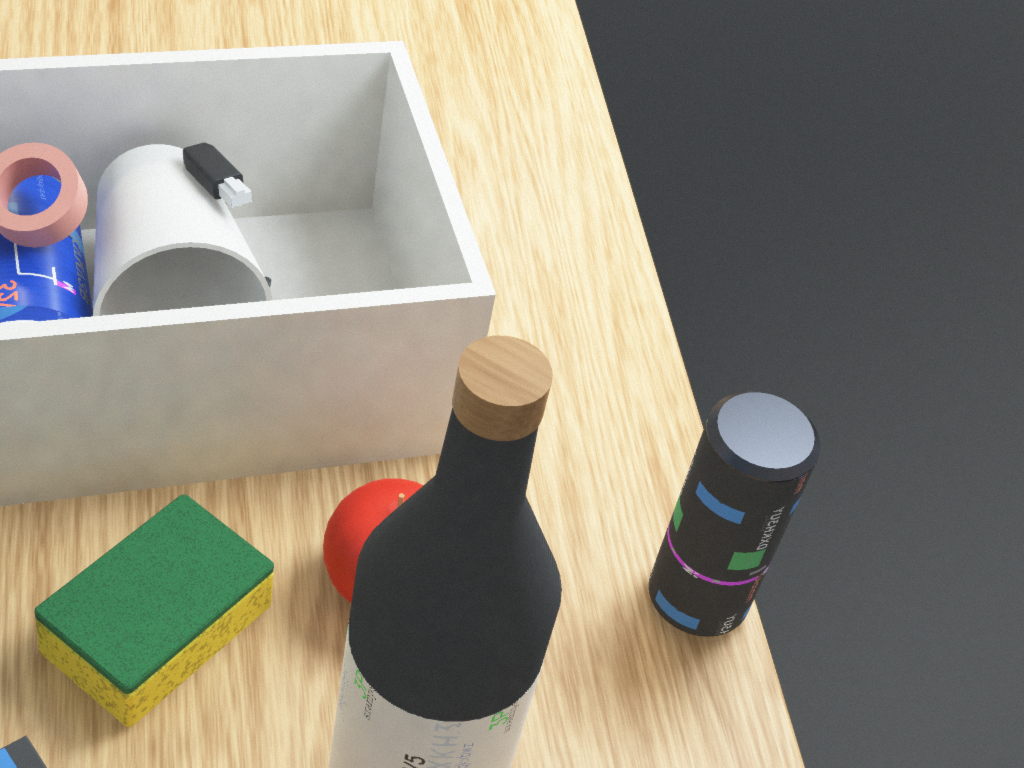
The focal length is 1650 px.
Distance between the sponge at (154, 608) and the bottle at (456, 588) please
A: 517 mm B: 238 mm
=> B
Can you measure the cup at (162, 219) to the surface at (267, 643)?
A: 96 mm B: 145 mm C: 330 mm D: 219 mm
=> D
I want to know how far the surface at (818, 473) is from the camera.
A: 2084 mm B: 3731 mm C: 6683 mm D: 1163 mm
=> A
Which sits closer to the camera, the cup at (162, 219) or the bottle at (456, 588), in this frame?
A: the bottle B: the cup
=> A
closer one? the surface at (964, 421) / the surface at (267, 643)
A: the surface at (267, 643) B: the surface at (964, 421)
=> A
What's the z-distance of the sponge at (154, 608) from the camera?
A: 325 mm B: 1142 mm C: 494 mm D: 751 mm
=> D
